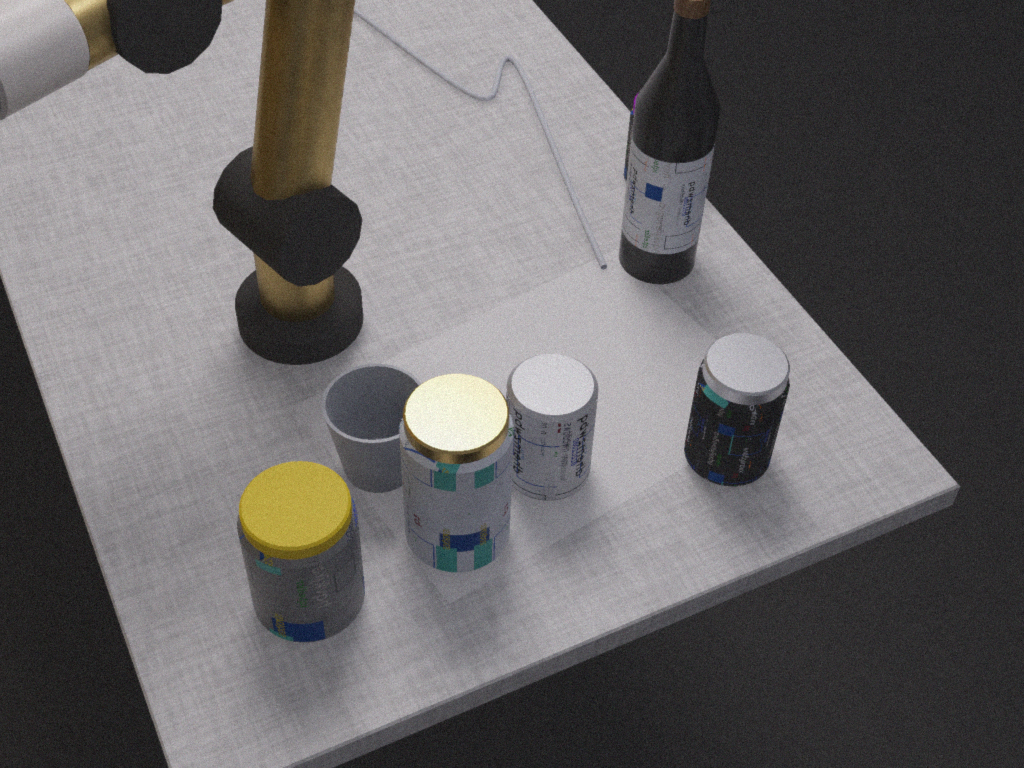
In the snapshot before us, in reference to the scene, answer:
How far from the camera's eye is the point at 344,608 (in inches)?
40.73

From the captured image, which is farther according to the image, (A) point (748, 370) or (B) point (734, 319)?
(B) point (734, 319)

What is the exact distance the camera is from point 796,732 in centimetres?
182.4

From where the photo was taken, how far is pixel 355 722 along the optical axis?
1007mm

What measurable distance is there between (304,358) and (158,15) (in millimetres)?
364

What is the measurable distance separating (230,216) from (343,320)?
0.141 m

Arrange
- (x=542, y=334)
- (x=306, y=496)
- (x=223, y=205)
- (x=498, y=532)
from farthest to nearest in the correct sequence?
(x=542, y=334) > (x=223, y=205) > (x=498, y=532) > (x=306, y=496)

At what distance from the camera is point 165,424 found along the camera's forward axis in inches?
47.03

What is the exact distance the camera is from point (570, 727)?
5.975 ft

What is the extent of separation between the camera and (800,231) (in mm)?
2502

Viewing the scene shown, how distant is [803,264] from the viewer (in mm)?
2442

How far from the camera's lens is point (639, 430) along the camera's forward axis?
3.946ft

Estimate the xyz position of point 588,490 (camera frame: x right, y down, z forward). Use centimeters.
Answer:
(6.5, 9.1, 115.7)

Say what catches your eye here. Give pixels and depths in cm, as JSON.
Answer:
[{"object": "can", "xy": [551, 425], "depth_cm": 107.0}]

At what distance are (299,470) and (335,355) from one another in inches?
10.45

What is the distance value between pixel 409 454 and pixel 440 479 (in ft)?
0.097

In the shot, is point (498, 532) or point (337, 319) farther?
point (337, 319)

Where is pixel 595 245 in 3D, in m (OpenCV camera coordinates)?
(0.083, -0.138, 1.354)
